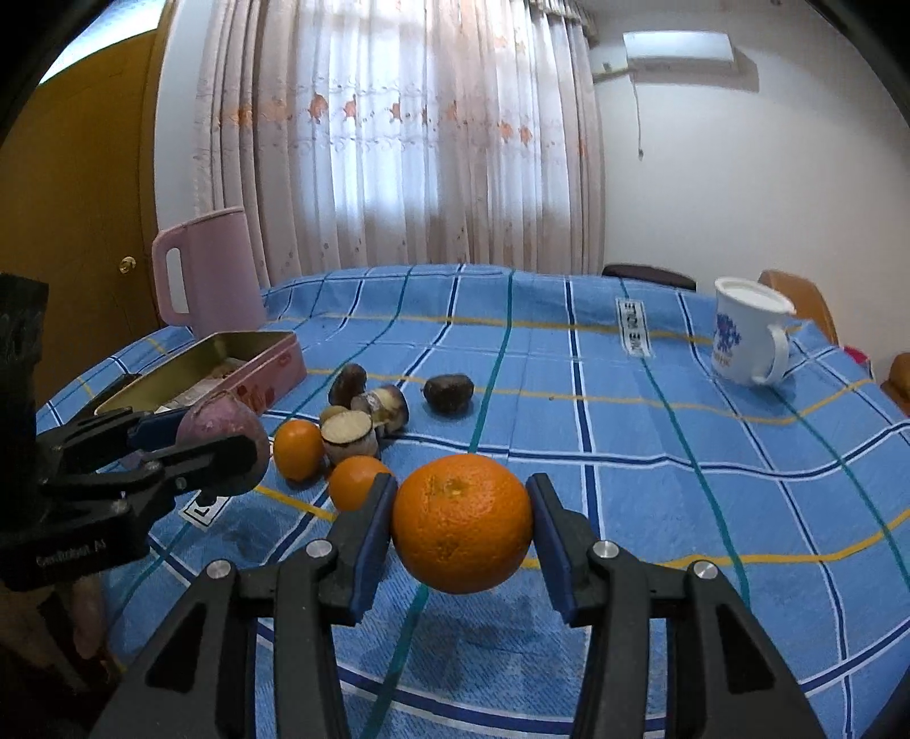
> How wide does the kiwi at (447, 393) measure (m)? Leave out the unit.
0.036
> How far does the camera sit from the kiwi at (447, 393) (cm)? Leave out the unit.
25.9
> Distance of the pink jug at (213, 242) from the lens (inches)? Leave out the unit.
16.0
